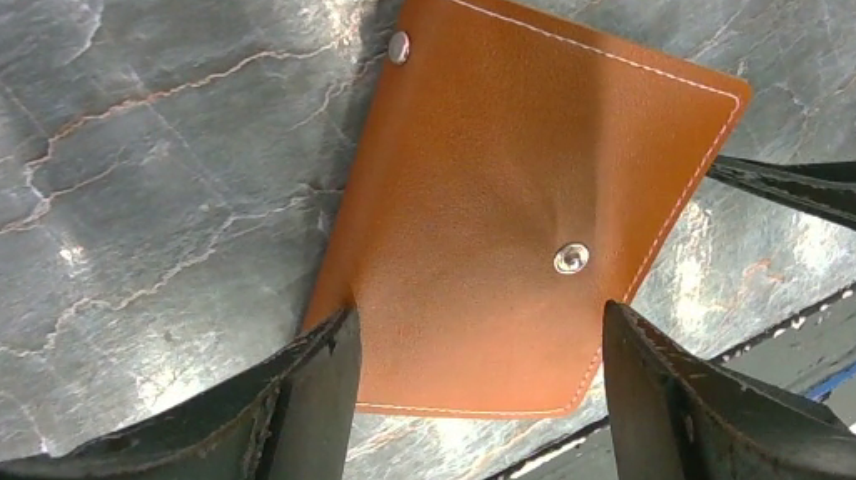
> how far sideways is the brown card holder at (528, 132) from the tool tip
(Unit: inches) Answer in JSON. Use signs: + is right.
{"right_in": 0.4}
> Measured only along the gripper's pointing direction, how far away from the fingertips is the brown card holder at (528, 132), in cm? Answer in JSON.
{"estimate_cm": 2.2}
